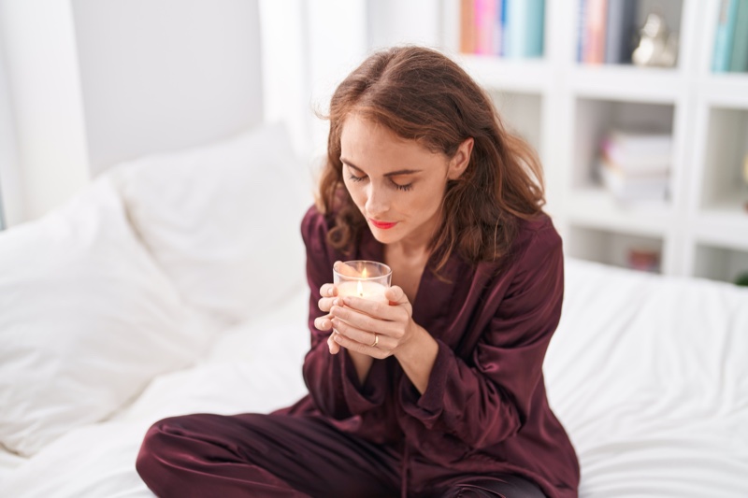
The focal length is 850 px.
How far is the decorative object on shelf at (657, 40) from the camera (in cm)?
268.6
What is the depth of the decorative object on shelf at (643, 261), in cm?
294.7
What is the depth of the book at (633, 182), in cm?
275.0
